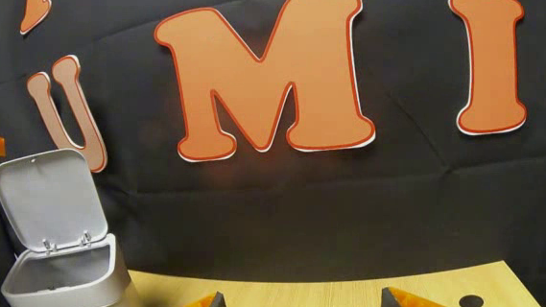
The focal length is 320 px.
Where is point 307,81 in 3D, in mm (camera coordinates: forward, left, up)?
(521, -59, 142)

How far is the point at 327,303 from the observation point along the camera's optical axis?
2.094 feet

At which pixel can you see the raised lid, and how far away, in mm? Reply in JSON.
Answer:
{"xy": [46, 200], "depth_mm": 468}

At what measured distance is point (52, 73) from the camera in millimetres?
599

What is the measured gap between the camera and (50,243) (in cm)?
48.4

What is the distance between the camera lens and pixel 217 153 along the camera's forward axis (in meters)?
0.602

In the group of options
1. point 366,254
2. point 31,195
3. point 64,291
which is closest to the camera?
point 64,291

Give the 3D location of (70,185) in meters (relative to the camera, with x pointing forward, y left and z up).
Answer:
(0.486, 0.376, -0.064)

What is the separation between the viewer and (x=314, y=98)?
0.530 m

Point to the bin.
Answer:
(70, 286)

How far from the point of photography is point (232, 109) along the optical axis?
22.32 inches

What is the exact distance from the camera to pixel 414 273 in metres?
0.625

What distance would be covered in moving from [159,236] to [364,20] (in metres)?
0.688

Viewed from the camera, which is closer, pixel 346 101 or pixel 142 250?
pixel 346 101

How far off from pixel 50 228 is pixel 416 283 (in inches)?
31.80

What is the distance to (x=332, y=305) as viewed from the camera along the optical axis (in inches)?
24.70

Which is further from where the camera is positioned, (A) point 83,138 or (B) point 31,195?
(A) point 83,138

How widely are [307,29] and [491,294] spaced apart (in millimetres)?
739

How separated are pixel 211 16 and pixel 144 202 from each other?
48.0 centimetres
